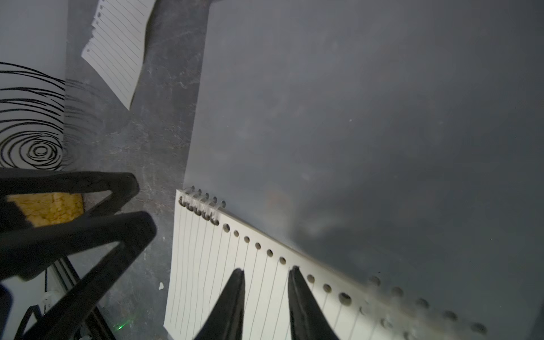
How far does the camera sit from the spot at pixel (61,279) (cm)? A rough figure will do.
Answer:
39 centimeters
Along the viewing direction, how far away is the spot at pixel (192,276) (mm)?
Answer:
174 millimeters
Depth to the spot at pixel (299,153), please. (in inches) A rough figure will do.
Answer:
5 inches
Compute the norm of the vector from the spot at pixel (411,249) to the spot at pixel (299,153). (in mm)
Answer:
73 millimeters
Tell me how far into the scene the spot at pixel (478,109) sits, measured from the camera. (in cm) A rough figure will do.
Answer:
8 centimeters
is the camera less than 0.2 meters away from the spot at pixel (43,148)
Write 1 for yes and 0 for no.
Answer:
0
